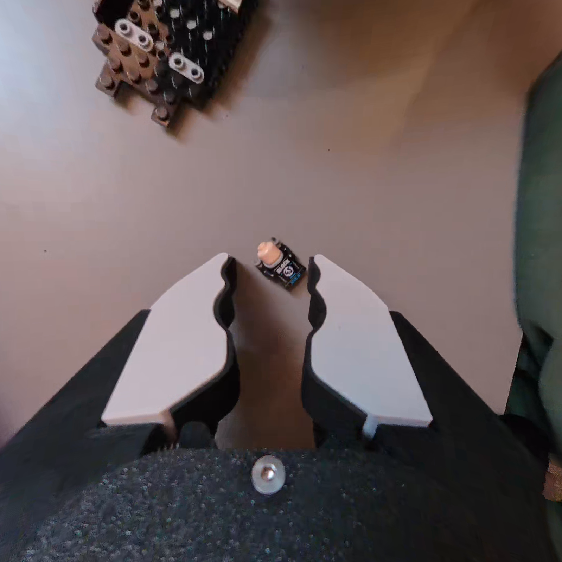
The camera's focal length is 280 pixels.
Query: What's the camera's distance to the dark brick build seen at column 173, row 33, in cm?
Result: about 12.7 centimetres
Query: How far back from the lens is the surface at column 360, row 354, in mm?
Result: about 78 millimetres
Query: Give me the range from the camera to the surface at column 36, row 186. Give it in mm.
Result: about 123 millimetres
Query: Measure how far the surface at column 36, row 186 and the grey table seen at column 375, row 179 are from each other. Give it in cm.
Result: about 16.5 centimetres
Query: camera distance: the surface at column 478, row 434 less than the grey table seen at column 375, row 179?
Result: yes
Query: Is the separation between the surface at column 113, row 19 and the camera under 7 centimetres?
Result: no
